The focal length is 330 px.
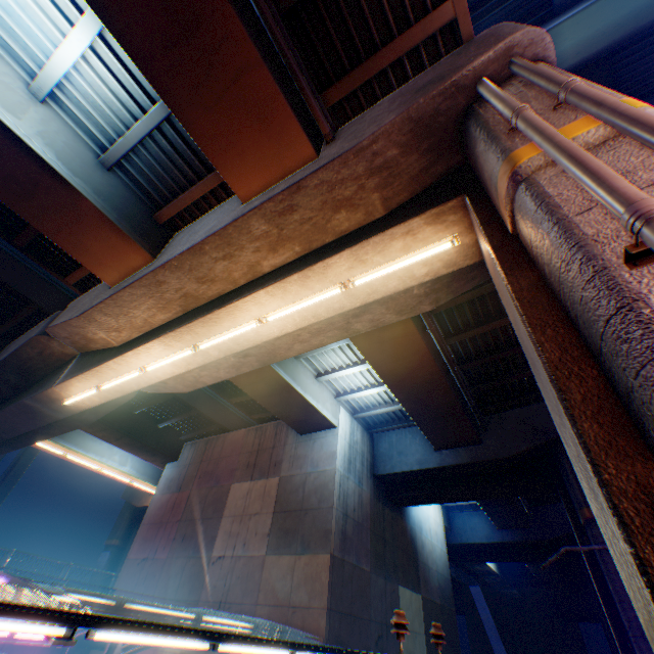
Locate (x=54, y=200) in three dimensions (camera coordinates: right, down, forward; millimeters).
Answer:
(-6754, -3130, 8109)

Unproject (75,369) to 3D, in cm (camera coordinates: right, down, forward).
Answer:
(-905, 152, 1175)

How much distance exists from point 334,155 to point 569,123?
3.72m

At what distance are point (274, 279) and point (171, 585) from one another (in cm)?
1517

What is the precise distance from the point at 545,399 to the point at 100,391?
1335 centimetres

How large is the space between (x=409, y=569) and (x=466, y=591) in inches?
1702

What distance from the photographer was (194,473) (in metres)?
18.2

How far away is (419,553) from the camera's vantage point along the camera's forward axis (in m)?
18.4

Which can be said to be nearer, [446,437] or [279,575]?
[279,575]

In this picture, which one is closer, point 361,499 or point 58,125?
point 58,125

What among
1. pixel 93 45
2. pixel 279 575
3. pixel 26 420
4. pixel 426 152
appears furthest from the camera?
pixel 26 420

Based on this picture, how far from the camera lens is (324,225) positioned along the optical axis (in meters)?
7.03

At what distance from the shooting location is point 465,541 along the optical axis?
24156 millimetres

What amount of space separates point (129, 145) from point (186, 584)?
1657 centimetres

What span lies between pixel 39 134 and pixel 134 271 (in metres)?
3.58

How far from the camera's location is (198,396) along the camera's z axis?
18.3 m

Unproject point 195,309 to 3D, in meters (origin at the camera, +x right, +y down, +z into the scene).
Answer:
(-3.67, -0.50, 9.15)

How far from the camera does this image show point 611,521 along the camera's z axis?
7.57 ft

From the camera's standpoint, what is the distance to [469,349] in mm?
13094

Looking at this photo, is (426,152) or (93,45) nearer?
(426,152)

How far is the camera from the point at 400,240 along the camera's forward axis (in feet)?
21.1

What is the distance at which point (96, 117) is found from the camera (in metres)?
8.03

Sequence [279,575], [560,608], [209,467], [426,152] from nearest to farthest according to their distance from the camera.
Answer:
[426,152], [279,575], [209,467], [560,608]
